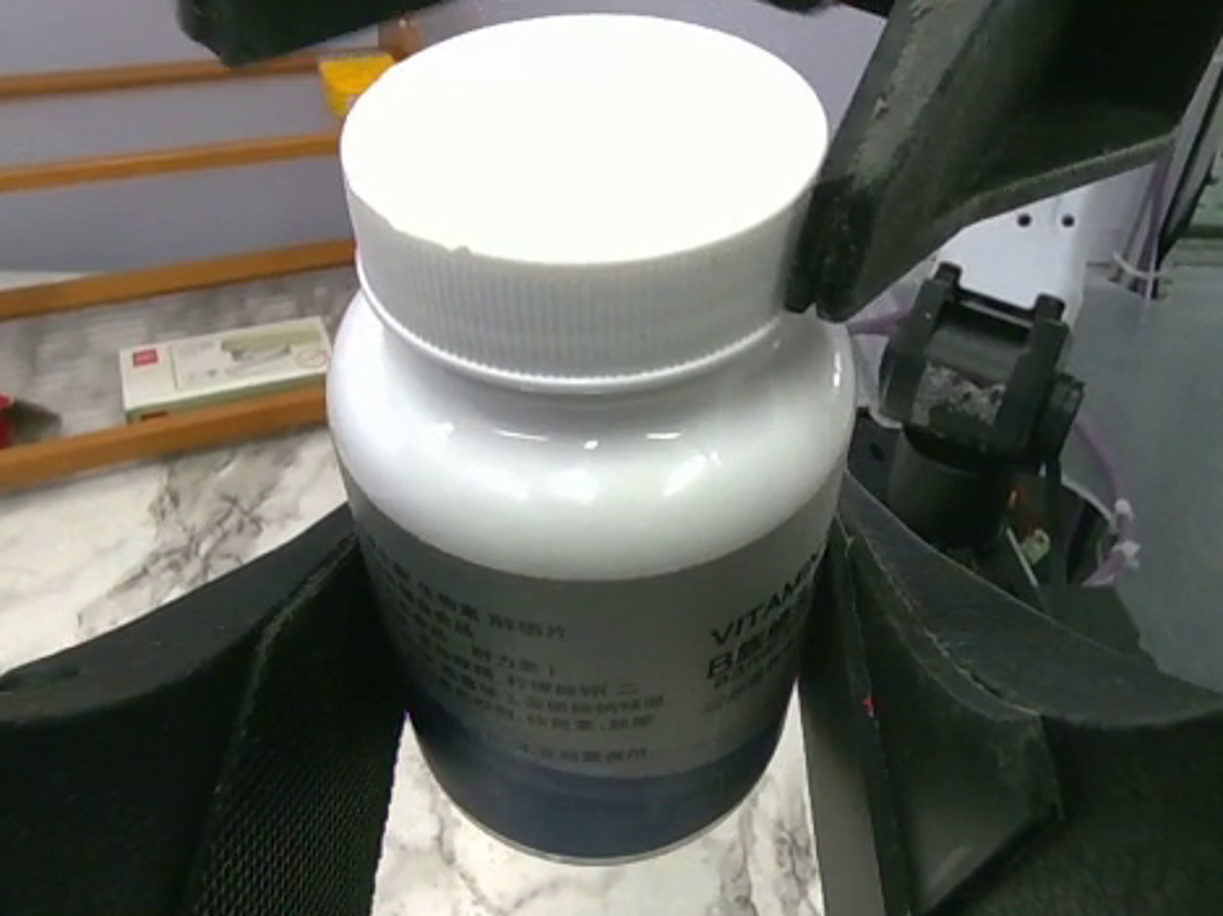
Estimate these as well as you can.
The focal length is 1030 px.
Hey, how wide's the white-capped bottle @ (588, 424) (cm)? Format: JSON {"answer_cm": 4}
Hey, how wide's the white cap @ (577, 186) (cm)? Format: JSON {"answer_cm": 3}
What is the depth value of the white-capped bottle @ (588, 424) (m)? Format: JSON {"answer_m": 0.08}
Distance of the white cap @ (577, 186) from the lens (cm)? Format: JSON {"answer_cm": 7}
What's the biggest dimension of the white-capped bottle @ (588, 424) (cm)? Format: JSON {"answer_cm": 9}
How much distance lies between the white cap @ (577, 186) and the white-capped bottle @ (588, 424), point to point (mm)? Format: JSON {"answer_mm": 18}
